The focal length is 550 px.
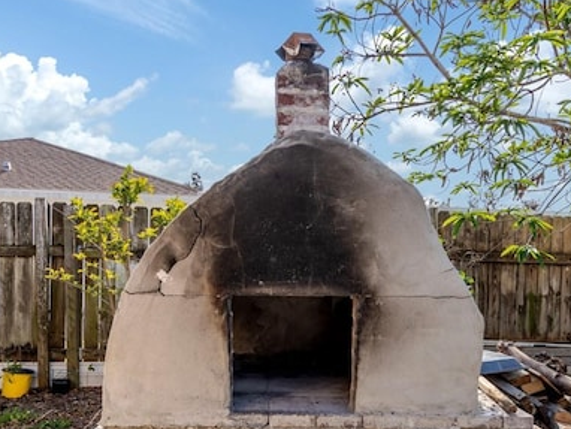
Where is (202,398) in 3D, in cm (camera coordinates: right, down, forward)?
(-45, 102, 299)

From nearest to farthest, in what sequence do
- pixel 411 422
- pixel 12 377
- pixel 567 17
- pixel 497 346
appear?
pixel 411 422, pixel 567 17, pixel 497 346, pixel 12 377

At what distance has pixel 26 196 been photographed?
10.3m

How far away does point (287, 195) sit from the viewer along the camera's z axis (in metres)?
3.02

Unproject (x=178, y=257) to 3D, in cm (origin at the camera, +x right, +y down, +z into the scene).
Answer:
(-57, 24, 304)

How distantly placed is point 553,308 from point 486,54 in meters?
4.38

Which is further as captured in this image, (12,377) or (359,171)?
(12,377)

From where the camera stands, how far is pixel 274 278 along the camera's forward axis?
2.96 meters

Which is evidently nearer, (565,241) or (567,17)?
(567,17)

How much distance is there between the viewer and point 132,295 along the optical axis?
305 centimetres

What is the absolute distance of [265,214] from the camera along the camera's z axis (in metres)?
3.01

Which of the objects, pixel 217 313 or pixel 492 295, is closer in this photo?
pixel 217 313

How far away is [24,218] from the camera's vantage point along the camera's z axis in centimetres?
706

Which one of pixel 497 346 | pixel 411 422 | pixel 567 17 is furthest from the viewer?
pixel 497 346

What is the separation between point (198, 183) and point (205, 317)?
10.8 m

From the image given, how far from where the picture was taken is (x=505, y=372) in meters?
3.77

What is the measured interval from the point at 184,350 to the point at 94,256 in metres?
4.42

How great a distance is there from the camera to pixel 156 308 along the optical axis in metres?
3.01

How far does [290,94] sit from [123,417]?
7.14 feet

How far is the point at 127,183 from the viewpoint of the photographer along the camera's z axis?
21.3ft

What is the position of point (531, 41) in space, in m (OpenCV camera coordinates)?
(1.64, -1.15, 3.63)

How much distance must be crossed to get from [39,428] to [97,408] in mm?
665

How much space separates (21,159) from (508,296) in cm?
1129
